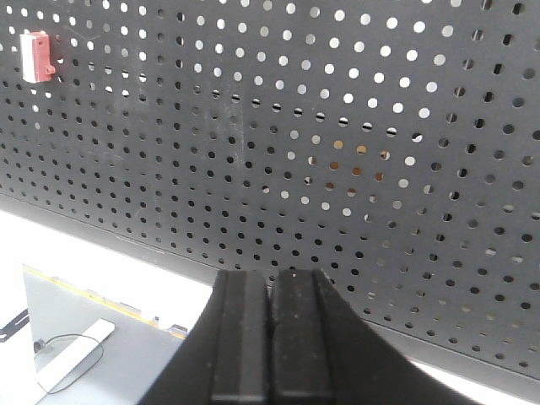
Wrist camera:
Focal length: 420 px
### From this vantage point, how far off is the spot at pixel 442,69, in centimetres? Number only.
25.0

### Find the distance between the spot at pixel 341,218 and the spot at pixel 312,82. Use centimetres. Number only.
10.0

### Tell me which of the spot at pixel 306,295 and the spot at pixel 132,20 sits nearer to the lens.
spot at pixel 306,295

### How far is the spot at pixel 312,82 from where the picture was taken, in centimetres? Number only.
28.1

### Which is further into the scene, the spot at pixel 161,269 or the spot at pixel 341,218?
spot at pixel 161,269

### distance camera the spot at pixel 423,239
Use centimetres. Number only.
29.2

